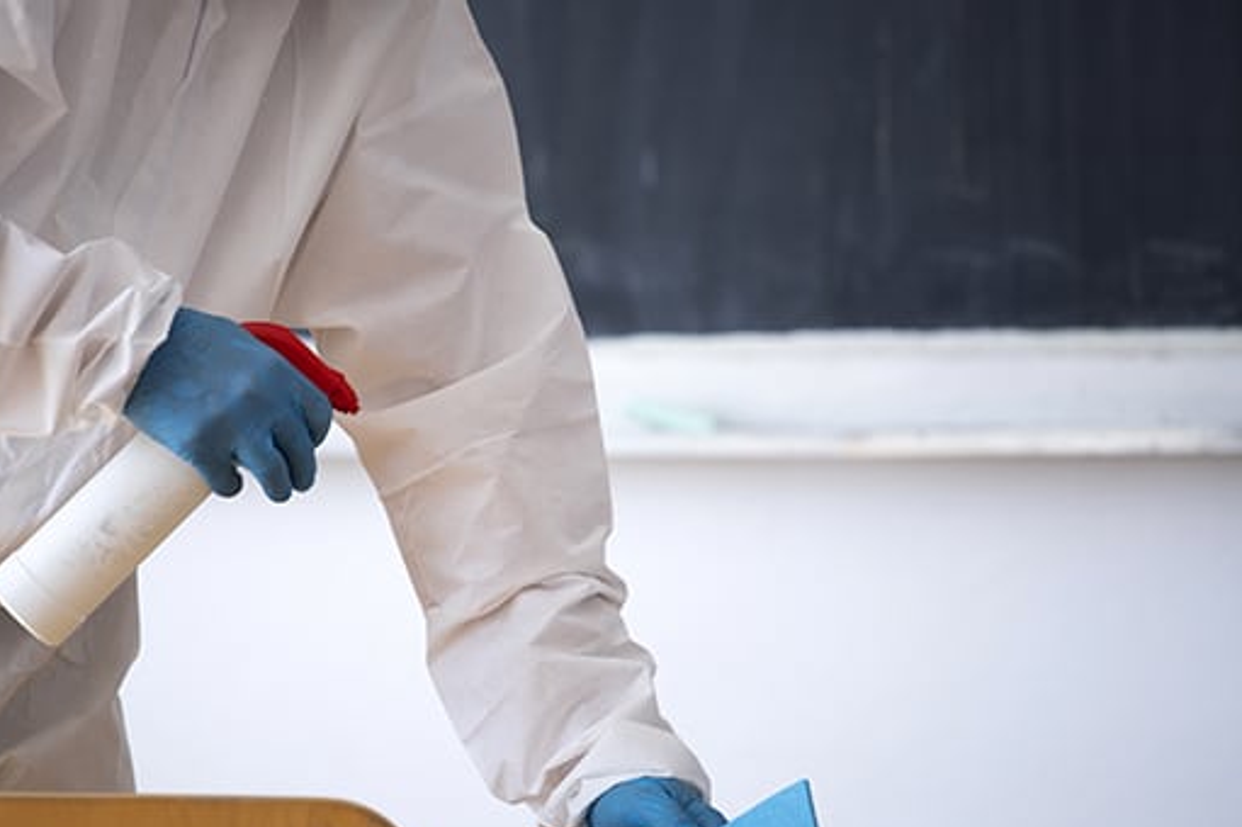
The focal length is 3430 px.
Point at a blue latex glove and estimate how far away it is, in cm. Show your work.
Position in the image: (229, 407)
Endpoints: (154, 351), (314, 468)
Size in the image = √((314 - 154)² + (468 - 351)²) = 198 px
True size ≈ 13.6 cm
Depth = focal length × true size / size in the image = 3430 × 13.6 / 198 = 235.6 cm
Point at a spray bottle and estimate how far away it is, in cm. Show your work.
Position in the image: (122, 516)
Endpoints: (10, 614), (312, 356)
Size in the image = √((312 - 10)² + (614 - 356)²) = 397 px
True size ≈ 26.9 cm
Depth = focal length × true size / size in the image = 3430 × 26.9 / 397 = 232.4 cm
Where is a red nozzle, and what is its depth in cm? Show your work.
Position in the image: (307, 363)
Endpoints: (246, 322), (358, 407)
Size in the image = √((358 - 246)² + (407 - 322)²) = 141 px
True size ≈ 9.9 cm
Depth = focal length × true size / size in the image = 3430 × 9.9 / 141 = 240.8 cm
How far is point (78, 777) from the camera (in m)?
2.81
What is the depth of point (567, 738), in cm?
275.0
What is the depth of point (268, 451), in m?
2.36
